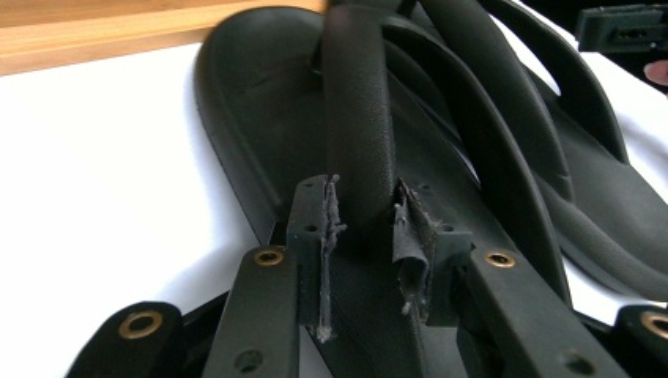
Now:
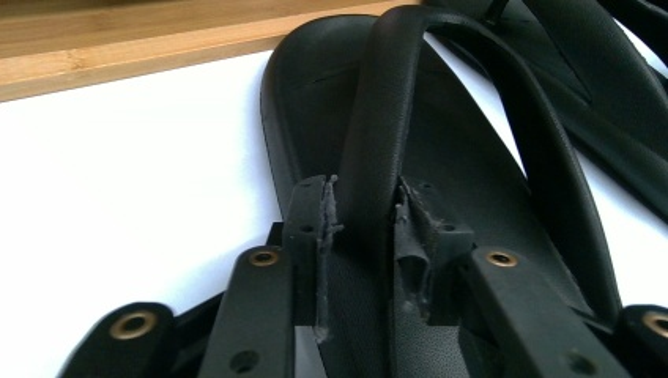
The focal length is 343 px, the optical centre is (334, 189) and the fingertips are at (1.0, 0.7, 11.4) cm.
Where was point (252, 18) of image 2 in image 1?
[127, 9]
